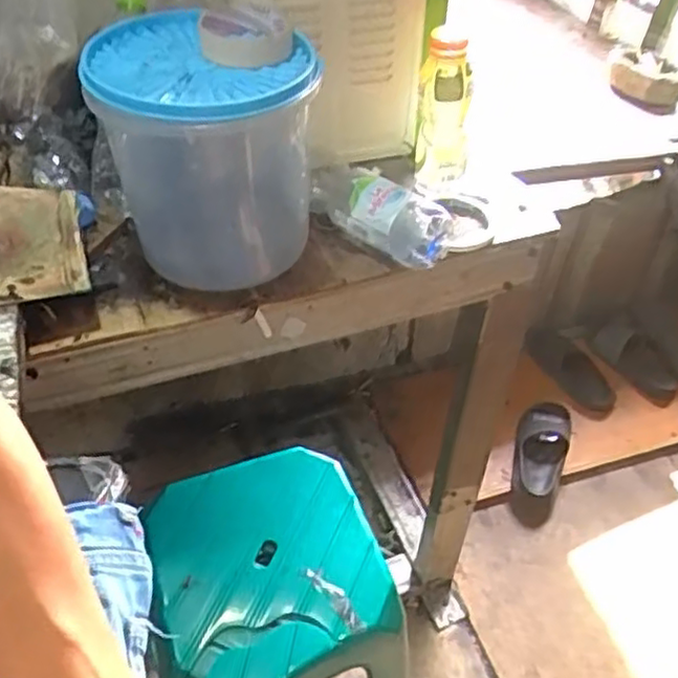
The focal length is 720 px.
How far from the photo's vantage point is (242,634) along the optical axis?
83.7 centimetres

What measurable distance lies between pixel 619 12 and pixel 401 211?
5.769 ft

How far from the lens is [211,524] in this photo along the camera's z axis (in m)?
0.92

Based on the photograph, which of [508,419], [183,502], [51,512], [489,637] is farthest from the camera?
[508,419]

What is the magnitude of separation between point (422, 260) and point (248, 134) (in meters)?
0.21

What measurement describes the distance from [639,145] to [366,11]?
3.905 ft

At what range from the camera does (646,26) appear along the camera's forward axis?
2198 mm

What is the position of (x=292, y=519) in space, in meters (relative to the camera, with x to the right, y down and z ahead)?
(-0.059, 0.232, 0.923)

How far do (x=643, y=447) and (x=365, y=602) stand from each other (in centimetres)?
94.6

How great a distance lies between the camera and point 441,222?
670mm

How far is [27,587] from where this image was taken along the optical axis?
12.68 inches

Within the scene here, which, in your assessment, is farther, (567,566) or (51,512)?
(567,566)

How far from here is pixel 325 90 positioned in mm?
793

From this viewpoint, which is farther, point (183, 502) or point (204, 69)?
point (183, 502)

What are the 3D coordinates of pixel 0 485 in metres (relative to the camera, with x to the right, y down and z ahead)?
(-0.151, 0.065, 0.319)

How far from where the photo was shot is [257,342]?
2.322ft

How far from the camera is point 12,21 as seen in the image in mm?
760

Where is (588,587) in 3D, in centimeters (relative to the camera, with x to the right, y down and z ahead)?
(47.2, 47.0, 135.6)

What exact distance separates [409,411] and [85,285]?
1.02 meters

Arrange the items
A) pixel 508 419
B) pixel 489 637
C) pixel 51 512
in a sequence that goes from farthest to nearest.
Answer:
pixel 508 419
pixel 489 637
pixel 51 512

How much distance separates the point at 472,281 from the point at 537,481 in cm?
82.3

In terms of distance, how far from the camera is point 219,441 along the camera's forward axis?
145.6cm

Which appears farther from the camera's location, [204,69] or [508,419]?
[508,419]
